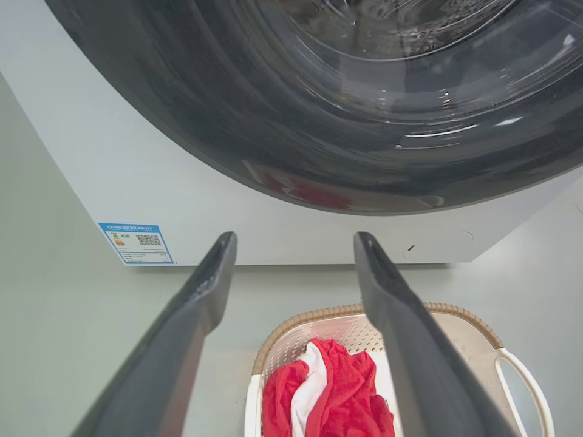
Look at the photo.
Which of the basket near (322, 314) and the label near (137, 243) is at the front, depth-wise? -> the basket
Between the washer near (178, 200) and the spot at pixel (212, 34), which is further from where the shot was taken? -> the washer near (178, 200)
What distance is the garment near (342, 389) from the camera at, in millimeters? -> about 338 millimeters
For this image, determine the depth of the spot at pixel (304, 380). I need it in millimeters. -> about 340 millimeters
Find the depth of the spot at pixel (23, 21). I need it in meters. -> about 0.190 meters
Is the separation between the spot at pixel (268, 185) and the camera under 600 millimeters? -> yes
